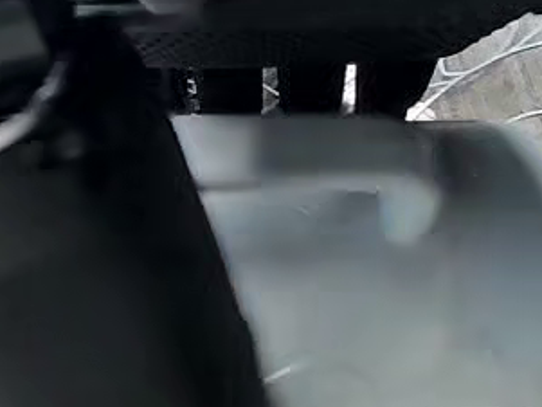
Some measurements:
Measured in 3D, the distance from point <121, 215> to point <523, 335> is 8.0 centimeters.
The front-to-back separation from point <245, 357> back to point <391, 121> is 2.9 centimeters.
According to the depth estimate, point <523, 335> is 10.0 centimeters from the camera.
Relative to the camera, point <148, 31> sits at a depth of 6.4 centimeters.
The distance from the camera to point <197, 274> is 6.2 centimeters.
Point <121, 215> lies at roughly 5.4 centimeters from the camera.
